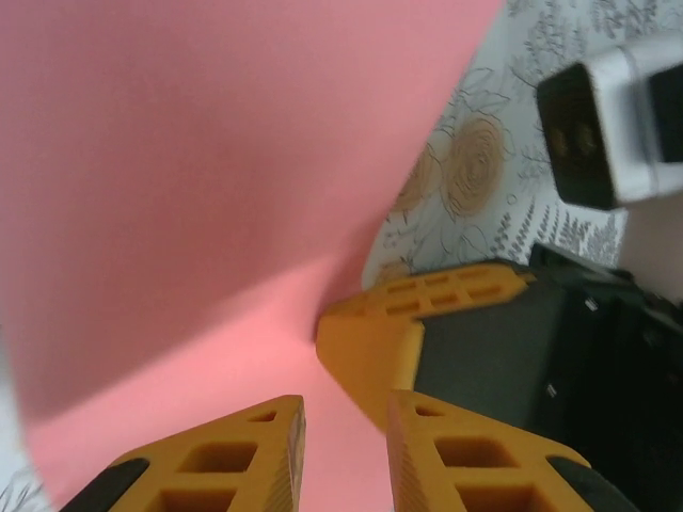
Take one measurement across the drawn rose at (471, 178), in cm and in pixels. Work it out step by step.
Physical size: about 3.9 cm
Edge pixels: (465, 216), (483, 116)
Apparent size = sqrt((483 - 465)^2 + (216 - 116)^2) = 102 px
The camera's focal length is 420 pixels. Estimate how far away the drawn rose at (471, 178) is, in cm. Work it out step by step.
Distance = focal length * physical size / apparent size = 420 * 3.9 / 102 = 16.1 cm
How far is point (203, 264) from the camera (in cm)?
10.6
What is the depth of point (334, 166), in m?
0.122
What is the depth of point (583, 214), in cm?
24.7
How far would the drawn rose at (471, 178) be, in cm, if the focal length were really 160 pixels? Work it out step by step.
Distance = focal length * physical size / apparent size = 160 * 3.9 / 102 = 6.1 cm
